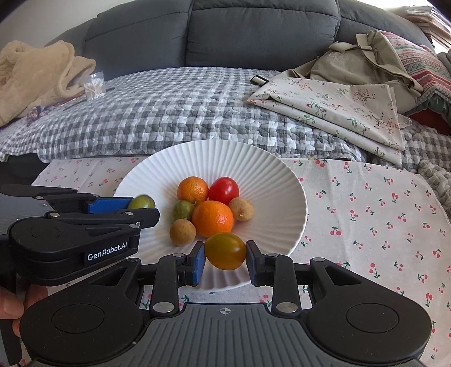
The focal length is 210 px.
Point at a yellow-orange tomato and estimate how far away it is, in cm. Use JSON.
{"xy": [224, 249], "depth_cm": 13.0}
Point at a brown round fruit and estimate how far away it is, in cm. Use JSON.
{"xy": [182, 231], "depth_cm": 19.3}
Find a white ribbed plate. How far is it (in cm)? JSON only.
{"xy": [276, 194], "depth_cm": 23.7}
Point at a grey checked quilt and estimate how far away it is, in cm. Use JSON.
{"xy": [152, 111], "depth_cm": 36.2}
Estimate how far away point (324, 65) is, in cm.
48.8
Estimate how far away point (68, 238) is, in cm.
8.4
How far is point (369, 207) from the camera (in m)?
0.24
